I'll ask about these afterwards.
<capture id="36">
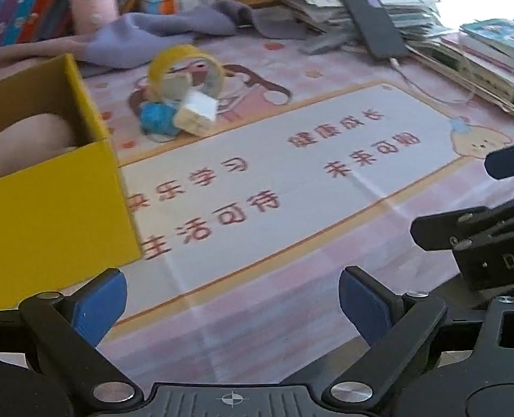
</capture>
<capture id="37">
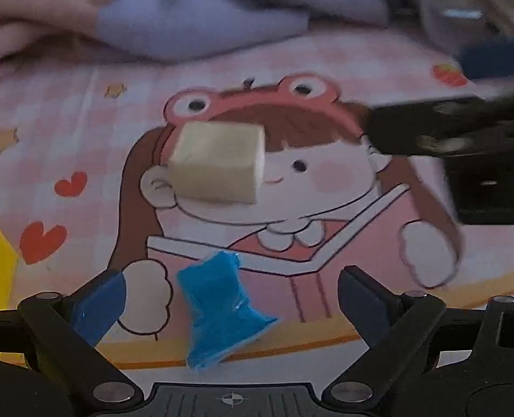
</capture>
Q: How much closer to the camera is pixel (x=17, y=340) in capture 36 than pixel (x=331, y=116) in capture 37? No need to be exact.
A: 21 cm
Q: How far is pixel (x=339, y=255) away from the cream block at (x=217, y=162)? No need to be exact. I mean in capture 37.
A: 9 cm
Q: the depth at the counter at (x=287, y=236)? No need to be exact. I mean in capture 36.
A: 34 cm
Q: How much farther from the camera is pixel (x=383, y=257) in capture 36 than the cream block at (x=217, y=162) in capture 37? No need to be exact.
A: 12 cm
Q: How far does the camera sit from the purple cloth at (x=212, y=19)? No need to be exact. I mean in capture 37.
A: 33 cm
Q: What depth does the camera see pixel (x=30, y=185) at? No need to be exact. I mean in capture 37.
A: 26 cm
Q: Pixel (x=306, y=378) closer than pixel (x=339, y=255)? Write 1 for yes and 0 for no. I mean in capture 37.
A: 1
